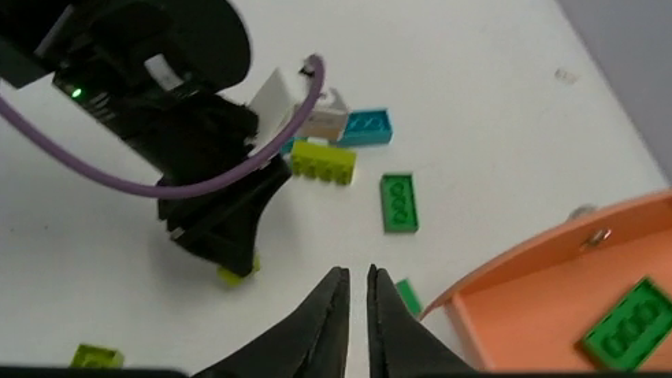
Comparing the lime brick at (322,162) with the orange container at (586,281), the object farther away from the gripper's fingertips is the lime brick.
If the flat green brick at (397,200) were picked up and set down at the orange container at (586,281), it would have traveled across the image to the right.
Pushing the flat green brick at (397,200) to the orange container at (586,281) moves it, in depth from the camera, closer
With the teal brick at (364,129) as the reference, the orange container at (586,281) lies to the right in the picture.
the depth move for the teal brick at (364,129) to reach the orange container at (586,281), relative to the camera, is closer
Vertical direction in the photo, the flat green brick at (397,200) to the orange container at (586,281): down.
